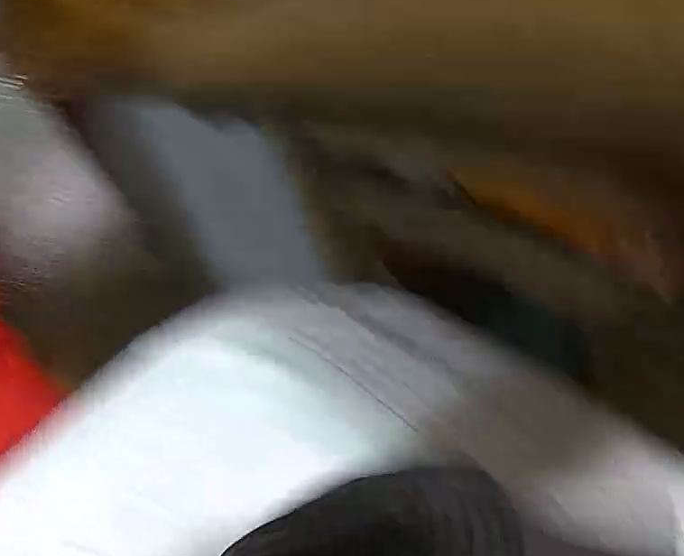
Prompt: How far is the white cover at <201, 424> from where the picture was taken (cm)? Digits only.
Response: 38.7

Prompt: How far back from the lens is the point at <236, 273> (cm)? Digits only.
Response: 85.5

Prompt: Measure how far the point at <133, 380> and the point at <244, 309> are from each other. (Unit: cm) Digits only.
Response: 12.2

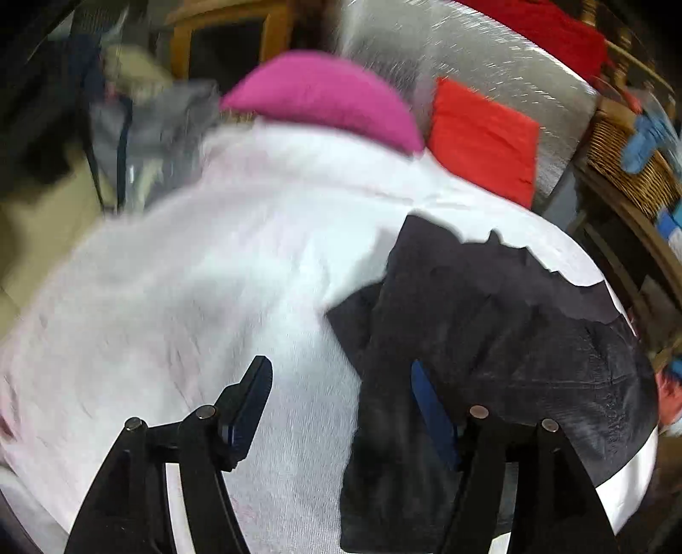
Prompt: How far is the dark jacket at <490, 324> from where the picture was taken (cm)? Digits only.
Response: 19.8

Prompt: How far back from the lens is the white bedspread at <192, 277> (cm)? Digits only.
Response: 24.7

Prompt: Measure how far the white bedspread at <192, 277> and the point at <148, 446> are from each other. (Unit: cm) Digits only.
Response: 22.5

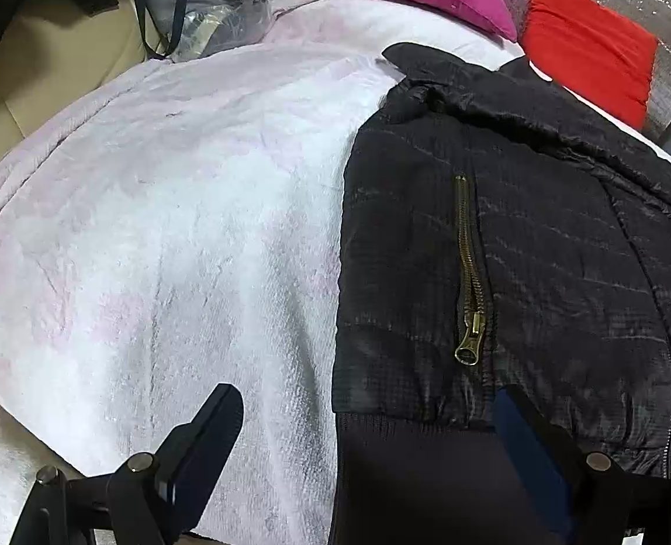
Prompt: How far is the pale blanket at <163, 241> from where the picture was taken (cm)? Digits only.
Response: 21.5

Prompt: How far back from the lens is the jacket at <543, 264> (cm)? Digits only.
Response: 20.2

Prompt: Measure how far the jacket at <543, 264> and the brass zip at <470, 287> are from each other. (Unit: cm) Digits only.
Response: 6.7

